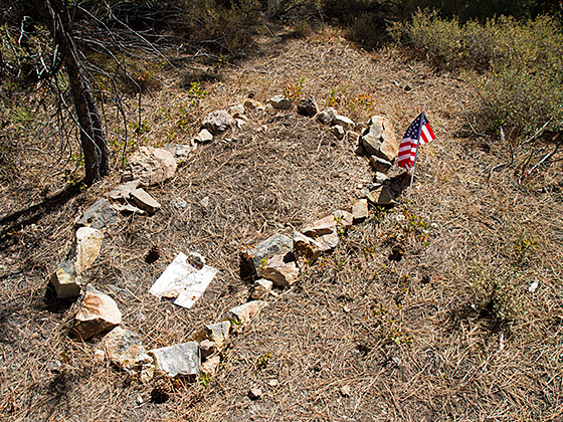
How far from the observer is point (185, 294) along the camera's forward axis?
3461 millimetres

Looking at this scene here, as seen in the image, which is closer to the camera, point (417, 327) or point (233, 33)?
point (417, 327)

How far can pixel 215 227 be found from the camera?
3.94m

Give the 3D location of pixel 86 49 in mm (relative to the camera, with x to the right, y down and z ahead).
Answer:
(-2877, -2386, 6068)

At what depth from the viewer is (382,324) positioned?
3.26 meters

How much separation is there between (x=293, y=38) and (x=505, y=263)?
5499mm

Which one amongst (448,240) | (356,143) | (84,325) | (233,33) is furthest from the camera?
(233,33)

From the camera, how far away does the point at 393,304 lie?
3.41 meters

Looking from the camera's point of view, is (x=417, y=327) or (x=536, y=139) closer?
(x=417, y=327)

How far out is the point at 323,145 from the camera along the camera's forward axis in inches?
185

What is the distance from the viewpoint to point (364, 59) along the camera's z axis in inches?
267

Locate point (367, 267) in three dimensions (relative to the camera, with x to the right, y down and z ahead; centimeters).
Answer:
(76, 50, 367)

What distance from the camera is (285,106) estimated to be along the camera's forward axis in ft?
17.1

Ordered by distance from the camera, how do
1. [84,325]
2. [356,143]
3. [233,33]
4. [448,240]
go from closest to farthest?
[84,325], [448,240], [356,143], [233,33]

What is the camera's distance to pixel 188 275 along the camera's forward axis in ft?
11.7

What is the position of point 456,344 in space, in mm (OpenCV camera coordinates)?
(1327, 1008, 3147)

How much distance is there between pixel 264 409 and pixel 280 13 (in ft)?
25.1

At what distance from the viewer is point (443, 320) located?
330 centimetres

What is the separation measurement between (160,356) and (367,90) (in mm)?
4549

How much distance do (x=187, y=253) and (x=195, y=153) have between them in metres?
1.39

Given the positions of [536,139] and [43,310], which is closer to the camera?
[43,310]

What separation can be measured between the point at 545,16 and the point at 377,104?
3.52m

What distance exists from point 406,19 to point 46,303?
745cm
